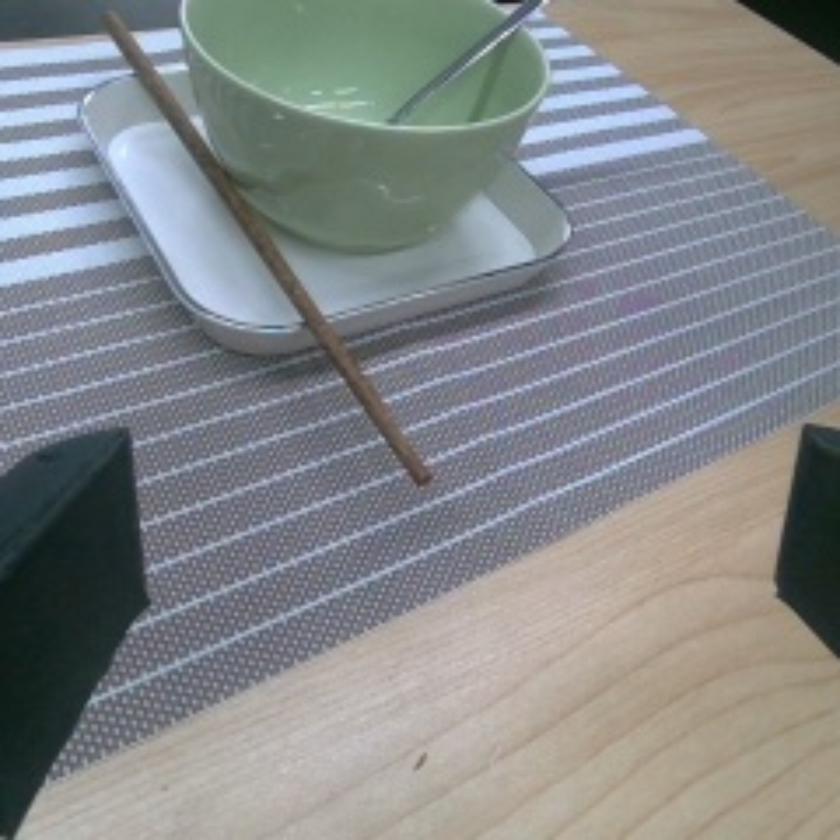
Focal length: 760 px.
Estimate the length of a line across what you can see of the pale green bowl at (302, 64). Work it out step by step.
Physical span: about 9.8 cm
Edges: (208, 126), (523, 126)
Span in pixels = 523 - 208 = 315 px
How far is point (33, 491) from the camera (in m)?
0.068
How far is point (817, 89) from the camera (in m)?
0.454
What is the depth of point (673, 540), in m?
0.222
